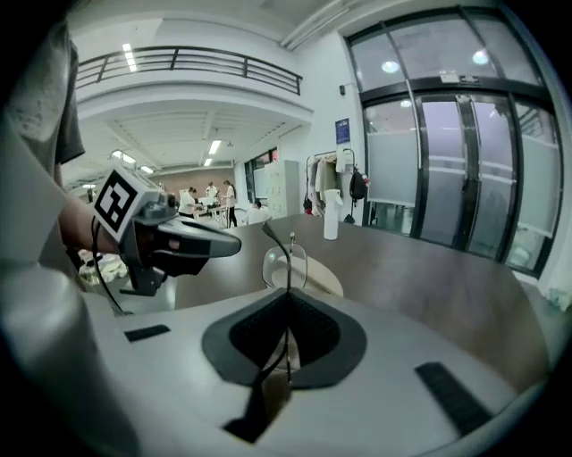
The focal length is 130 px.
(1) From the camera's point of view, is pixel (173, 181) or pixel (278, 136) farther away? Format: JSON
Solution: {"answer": "pixel (173, 181)"}
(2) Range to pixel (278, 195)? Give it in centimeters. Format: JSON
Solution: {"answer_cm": 345}
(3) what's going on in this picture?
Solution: it's a fisheye view from a gripper over a dark table with a white bottle and a clear round item on it, with another gripper held on the left and people, a clothes rack and big glass doors in the background.
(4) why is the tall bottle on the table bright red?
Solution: it isn't red, the tall bottle on the table is white.
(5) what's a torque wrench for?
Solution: it's for tightening a bolt or nut to a set amount of torque.
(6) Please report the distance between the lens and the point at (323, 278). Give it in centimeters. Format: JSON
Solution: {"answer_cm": 20}
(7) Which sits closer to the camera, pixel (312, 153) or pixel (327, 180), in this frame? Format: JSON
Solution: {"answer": "pixel (327, 180)"}
